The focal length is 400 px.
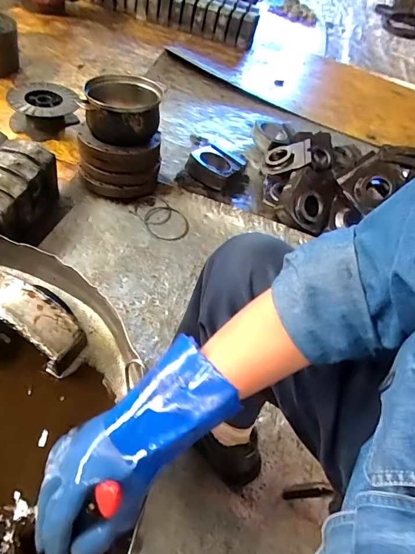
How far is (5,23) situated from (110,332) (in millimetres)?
1823

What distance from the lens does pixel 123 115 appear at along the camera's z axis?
1091mm

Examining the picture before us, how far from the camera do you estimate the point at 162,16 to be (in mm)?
2375

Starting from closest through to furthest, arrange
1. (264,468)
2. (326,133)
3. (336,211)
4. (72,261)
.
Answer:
(264,468)
(72,261)
(336,211)
(326,133)

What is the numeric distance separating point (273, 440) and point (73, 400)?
0.538m

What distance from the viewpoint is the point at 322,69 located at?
2.372m

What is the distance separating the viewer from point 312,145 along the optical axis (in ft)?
5.191

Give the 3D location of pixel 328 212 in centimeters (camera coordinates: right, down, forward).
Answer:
(39.2, -21.5, 135.1)

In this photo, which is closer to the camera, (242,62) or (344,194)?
(344,194)

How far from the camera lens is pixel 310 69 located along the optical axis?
7.807 feet

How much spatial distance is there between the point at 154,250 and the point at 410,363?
0.952 meters

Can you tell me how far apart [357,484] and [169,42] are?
2.343m

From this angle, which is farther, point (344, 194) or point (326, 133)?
point (326, 133)

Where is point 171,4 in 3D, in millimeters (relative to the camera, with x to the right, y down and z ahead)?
(-219, -1635, 2346)

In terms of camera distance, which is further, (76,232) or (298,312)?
(76,232)

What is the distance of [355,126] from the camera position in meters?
2.002

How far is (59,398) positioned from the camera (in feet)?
1.672

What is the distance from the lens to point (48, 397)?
1.666ft

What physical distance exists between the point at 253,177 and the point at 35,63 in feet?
3.805

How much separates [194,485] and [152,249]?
0.627 m

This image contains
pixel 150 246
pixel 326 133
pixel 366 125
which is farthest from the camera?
pixel 366 125

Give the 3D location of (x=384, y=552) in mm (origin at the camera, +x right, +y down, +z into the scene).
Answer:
(106, 166, 258)

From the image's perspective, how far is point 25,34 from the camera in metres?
1.956
